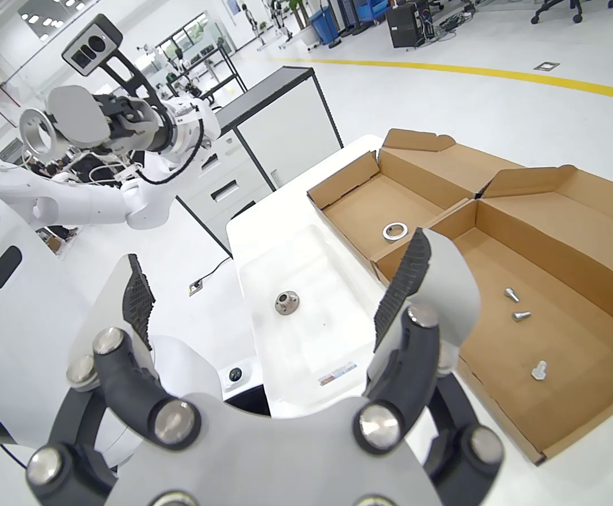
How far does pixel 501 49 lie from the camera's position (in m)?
2.345

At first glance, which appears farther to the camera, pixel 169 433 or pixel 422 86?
pixel 422 86

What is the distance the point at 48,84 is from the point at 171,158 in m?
6.366

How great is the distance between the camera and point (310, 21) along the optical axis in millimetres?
3926

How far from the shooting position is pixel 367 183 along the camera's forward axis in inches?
29.76

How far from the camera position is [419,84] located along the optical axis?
259.2 cm

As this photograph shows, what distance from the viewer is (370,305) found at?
51.5cm

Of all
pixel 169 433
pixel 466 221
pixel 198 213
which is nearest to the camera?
pixel 169 433

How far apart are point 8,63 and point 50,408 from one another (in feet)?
22.558

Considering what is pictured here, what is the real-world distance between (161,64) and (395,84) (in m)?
3.885

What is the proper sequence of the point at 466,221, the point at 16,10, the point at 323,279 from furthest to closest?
the point at 16,10
the point at 323,279
the point at 466,221

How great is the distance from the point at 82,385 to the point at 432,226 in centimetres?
51.9

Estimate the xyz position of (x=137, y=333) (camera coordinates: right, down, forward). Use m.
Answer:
(-0.054, 0.026, 0.081)

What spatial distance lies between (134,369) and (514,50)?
335.3 centimetres

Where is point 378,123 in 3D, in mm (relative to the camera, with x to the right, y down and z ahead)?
(630, -1164, 2434)

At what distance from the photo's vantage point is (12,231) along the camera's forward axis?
0.295m

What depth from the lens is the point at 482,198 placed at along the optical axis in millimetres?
494

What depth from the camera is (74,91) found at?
224 millimetres

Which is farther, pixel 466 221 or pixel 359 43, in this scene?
pixel 359 43

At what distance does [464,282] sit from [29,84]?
6.974 metres

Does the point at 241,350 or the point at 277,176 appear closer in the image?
the point at 277,176

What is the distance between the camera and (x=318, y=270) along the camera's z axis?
0.626 meters

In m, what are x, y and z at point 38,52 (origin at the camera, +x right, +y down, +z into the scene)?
(-4.548, -3.413, 3.723)
